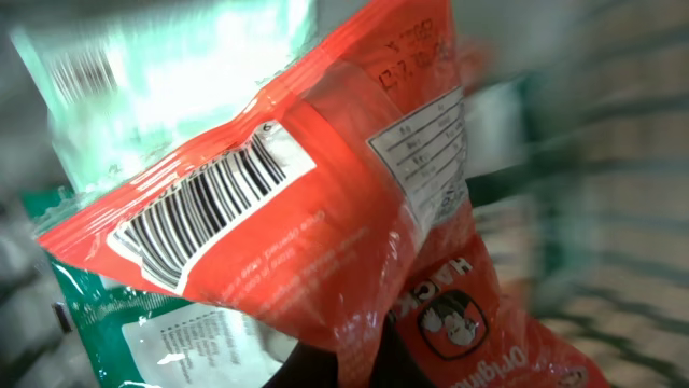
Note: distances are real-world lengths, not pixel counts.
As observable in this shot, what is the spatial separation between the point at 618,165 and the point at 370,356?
0.236m

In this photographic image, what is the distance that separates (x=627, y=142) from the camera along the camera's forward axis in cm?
21.6

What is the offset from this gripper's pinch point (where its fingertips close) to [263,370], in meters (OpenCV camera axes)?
(-0.045, 0.062, 0.094)

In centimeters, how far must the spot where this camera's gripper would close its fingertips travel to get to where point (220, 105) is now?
11.5

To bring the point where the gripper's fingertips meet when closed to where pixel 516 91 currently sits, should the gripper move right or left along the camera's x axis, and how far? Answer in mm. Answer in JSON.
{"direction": "right", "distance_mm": 104}

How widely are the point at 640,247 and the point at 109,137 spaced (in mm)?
305

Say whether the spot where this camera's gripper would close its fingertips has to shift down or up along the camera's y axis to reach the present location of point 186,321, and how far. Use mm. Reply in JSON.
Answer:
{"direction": "down", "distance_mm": 31}

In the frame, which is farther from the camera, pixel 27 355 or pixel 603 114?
pixel 603 114

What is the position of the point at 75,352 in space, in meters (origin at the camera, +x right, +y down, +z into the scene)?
(-0.134, 0.078, 0.171)

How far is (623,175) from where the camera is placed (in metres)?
0.221

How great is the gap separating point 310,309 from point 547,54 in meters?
0.228

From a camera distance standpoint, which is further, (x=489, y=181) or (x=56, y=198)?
(x=489, y=181)

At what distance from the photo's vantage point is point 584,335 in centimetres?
21.8

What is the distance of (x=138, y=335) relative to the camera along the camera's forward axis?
0.568 ft

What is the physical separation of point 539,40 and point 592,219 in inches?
4.85

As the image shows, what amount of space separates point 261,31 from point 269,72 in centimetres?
2.0

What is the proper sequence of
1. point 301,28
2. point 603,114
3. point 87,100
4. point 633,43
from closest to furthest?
point 87,100 → point 301,28 → point 633,43 → point 603,114

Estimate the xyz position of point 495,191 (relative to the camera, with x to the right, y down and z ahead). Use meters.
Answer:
(0.090, -0.002, 0.213)

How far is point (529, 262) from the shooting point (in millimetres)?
228

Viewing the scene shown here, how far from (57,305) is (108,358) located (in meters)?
0.035

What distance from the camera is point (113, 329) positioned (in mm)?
171

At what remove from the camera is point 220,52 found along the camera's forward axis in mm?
160

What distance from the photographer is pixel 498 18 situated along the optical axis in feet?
0.680

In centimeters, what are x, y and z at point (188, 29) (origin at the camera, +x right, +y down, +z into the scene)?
(-7.3, -7.5, 15.9)

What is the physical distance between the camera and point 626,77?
20.8 cm

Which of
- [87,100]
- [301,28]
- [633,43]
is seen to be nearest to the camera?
[87,100]

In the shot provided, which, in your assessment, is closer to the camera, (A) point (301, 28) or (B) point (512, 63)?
(A) point (301, 28)
